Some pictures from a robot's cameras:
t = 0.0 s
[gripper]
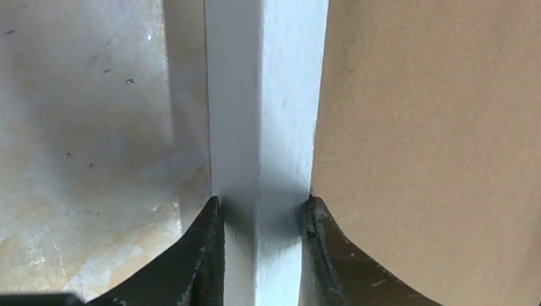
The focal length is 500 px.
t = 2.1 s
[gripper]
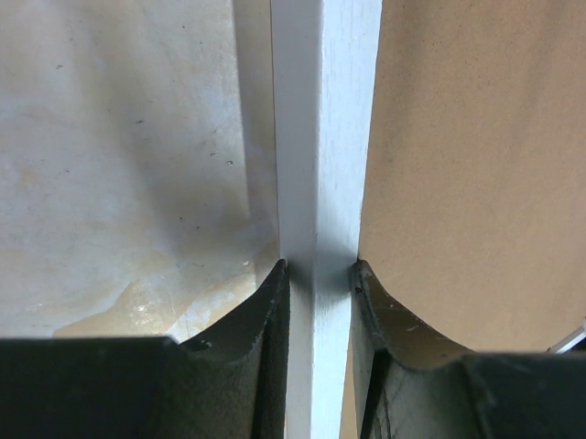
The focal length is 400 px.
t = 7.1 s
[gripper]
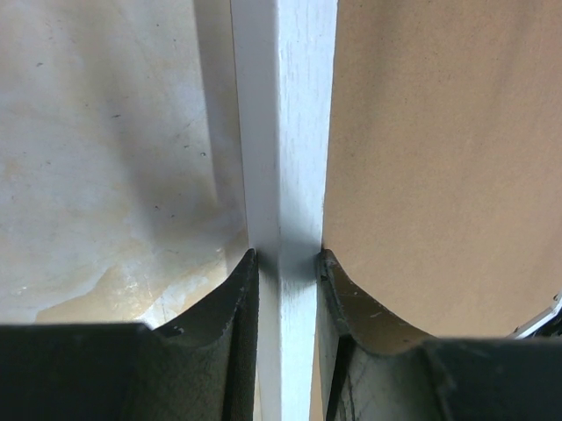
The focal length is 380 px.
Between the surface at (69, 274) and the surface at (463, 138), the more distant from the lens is the surface at (463, 138).
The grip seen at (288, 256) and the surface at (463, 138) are ten centimetres apart.
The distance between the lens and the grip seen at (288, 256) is thirteen centimetres.
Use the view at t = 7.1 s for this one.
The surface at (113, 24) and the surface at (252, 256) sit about eight centimetres from each other.
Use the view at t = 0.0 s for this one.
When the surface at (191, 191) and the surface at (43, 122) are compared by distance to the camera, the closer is the surface at (43, 122).
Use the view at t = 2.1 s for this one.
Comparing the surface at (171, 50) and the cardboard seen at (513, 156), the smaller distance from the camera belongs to the surface at (171, 50).
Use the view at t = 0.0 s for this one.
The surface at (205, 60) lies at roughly thirteen centimetres from the camera.
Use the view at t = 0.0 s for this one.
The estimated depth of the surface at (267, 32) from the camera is ten centimetres.
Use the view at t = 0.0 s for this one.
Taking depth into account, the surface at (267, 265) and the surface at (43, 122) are seven centimetres apart.
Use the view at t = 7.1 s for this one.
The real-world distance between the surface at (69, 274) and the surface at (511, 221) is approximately twenty-five centimetres.
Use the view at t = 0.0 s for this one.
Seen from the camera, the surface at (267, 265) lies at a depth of fourteen centimetres.
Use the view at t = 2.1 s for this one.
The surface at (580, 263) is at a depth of twenty-eight centimetres.
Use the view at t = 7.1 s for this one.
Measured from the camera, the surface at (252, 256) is fourteen centimetres away.
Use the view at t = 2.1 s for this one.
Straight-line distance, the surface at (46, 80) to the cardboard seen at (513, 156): seventeen centimetres.
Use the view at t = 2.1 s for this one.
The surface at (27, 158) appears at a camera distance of ten centimetres.
